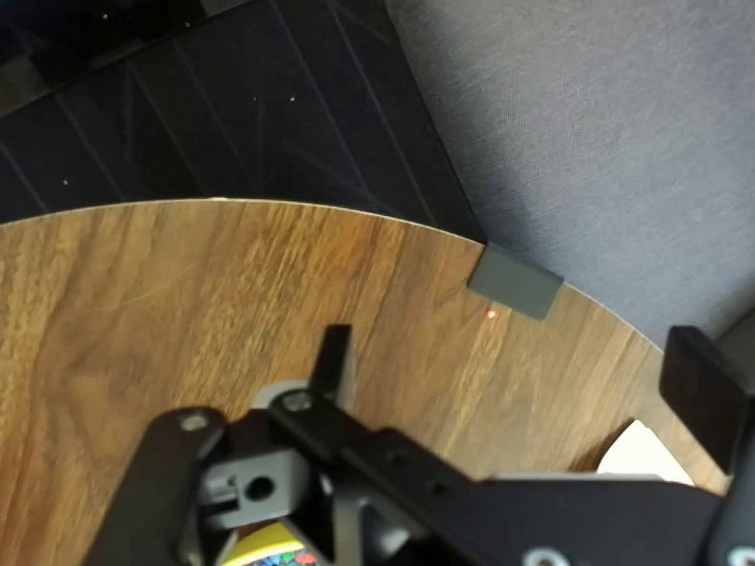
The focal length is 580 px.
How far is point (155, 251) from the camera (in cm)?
27.5
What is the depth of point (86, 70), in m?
1.148
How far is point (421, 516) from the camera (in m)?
0.079
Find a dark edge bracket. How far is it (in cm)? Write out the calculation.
Pixel: (508, 280)
Endpoints: (505, 304), (526, 260)
Size in the image = √((526 − 505)² + (304 − 260)²) = 49 px
Actual size ≈ 2.6 cm
Distance = focal length × actual size / size in the image = 580 × 2.6 / 49 = 30.8 cm
